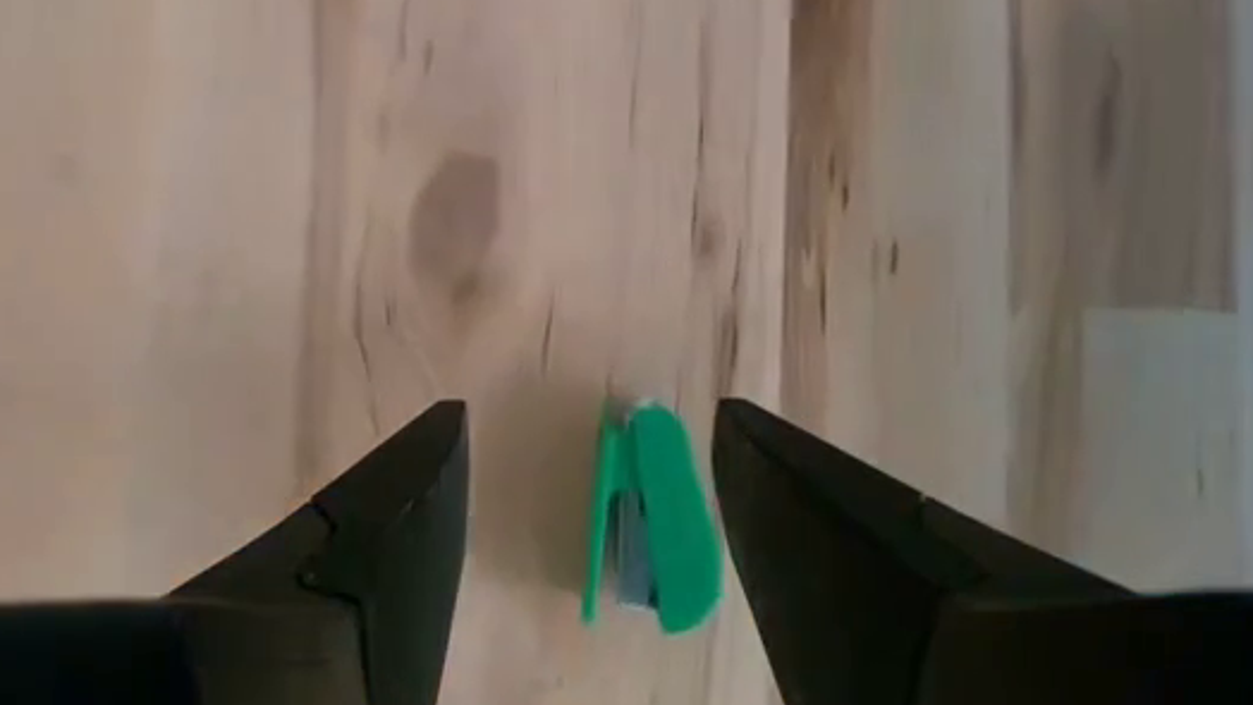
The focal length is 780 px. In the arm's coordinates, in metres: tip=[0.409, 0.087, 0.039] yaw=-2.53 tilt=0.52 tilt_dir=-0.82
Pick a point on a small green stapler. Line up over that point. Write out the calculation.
Small green stapler: pixel (651, 548)
Where the gripper would land: (601, 427)
Error right in the picture ≈ 0.009 m
Error up in the picture ≈ -0.021 m
Picture right, in the arm's axes = (cos(yaw), sin(yaw)) = (cos(-2.53), sin(-2.53)) = (-0.819, -0.574)
Picture up, in the arm's axes = (-sin(yaw), cos(yaw)) = (0.574, -0.819)
Move = error right × picture right + error up × picture up = 0.009 × (-0.819, -0.574) + (-0.021) × (0.574, -0.819) = (-0.019, 0.012) m
Goal = tip + move = (0.409, 0.087) + (-0.019, 0.012) = (0.390, 0.099) m
Length of the move = √((-0.019)² + 0.012²) = 0.022 m
Lined up before the move (within 0.02 m)? 0.022 ≥ 0.02, so no
